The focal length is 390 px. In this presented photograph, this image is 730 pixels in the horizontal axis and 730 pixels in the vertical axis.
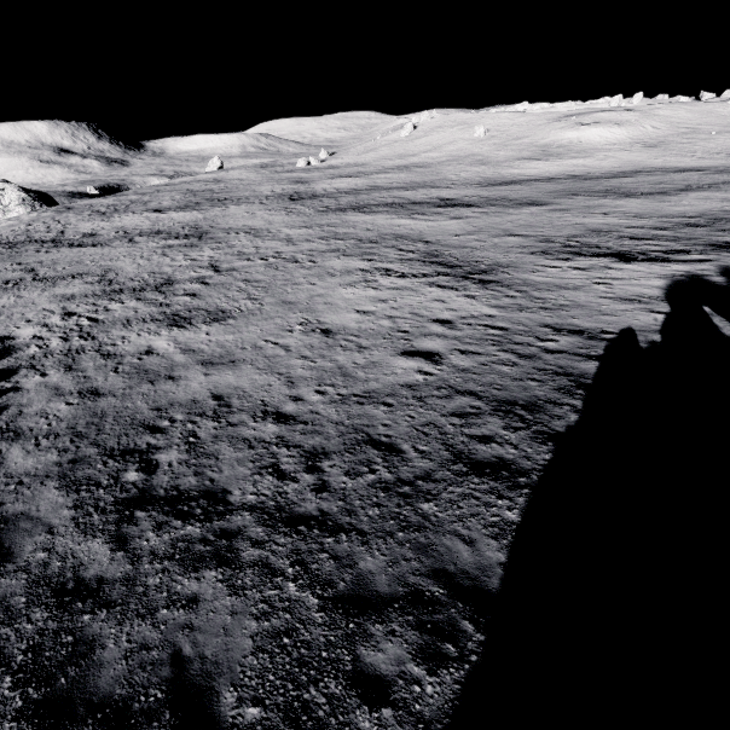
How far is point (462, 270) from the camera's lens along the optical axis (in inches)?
878

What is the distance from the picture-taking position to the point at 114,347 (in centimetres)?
1674

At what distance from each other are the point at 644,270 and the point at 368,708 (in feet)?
74.5

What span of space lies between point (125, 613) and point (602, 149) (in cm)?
8741

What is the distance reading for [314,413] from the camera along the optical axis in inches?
446

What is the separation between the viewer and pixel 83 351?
1664 centimetres

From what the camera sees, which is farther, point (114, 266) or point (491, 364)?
point (114, 266)

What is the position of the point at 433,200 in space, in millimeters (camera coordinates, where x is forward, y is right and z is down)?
(45183, 7969, -19254)

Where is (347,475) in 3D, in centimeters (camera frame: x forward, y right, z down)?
(884, -40, 253)

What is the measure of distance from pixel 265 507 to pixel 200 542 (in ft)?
4.50

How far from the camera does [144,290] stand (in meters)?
23.4

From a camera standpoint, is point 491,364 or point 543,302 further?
point 543,302

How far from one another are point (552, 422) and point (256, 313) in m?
14.1

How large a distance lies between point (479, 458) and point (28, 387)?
16.0 m

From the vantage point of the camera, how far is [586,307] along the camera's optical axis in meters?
16.3

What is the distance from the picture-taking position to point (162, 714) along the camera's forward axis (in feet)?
16.2

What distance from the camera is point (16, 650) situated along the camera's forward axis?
5.97 metres

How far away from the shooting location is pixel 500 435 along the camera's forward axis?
31.1 feet

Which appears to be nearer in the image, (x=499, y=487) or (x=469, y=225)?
(x=499, y=487)

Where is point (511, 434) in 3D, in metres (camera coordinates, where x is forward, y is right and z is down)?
(9.48, 3.60, 1.70)

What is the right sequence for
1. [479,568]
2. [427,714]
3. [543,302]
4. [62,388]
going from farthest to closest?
[543,302], [62,388], [479,568], [427,714]

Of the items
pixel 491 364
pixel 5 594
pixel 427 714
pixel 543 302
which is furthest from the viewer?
pixel 543 302

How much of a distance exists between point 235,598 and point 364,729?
2.83 meters
